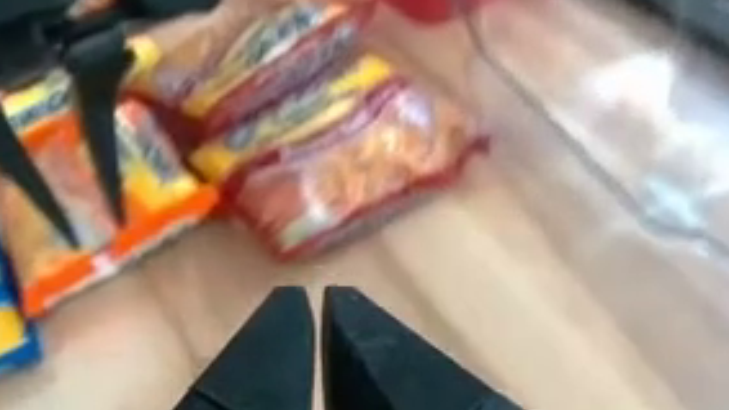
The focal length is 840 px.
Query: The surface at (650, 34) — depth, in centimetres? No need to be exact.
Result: The camera is 54 centimetres from the surface at (650, 34).
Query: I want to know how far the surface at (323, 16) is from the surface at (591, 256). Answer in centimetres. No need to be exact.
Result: Roughly 22 centimetres in a straight line.
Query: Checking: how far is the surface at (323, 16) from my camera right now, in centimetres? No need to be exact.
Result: Its depth is about 53 centimetres.
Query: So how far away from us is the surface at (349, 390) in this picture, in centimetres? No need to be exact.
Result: Roughly 8 centimetres from the viewpoint.
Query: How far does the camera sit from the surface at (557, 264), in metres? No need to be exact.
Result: About 0.42 metres from the camera.
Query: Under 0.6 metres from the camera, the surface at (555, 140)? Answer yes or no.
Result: Yes.
